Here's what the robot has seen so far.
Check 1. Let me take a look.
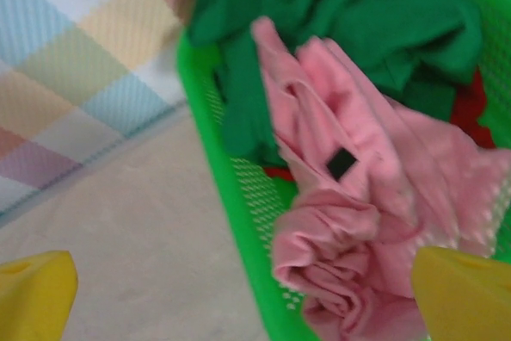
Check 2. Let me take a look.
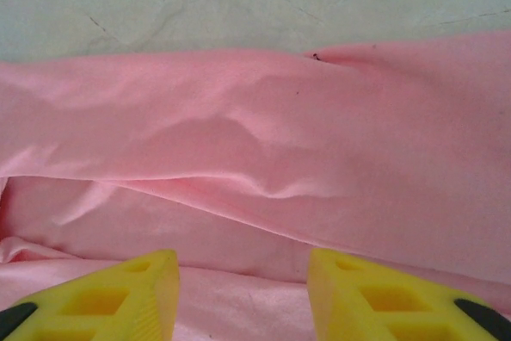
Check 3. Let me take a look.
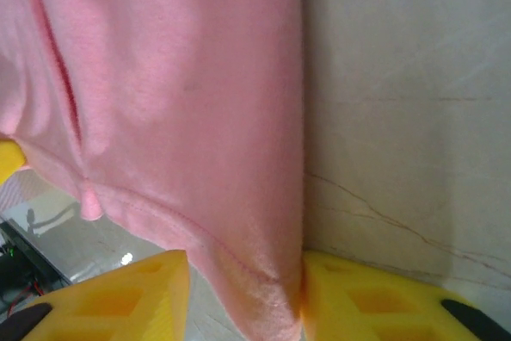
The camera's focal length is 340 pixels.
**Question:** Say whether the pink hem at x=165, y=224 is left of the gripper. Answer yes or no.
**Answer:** Yes

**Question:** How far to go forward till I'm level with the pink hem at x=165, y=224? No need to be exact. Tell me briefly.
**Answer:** 23 millimetres ahead.

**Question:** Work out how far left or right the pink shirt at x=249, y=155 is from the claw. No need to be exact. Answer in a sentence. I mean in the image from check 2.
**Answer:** That's 5 millimetres to the right.

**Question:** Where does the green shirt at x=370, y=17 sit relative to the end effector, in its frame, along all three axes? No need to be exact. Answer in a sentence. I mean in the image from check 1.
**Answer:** Move the gripper 98 millimetres to the right, 43 millimetres up and 200 millimetres forward.

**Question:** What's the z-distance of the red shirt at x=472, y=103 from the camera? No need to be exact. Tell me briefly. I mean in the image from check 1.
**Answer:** Around 286 millimetres.

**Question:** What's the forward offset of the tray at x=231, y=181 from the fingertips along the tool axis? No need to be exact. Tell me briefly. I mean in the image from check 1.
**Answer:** 164 millimetres.

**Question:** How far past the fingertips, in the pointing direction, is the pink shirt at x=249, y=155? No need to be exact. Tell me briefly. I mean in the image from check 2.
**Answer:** The pink shirt at x=249, y=155: 84 millimetres.

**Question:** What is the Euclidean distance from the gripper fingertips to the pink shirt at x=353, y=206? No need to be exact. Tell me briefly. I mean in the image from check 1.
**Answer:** Something like 170 millimetres.

